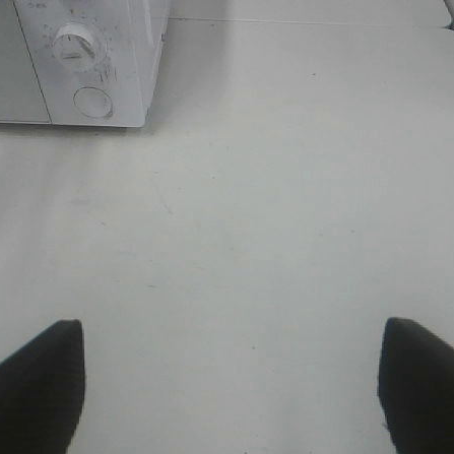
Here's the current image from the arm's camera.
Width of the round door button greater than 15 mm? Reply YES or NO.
YES
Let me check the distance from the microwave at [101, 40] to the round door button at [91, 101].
Around 68 mm.
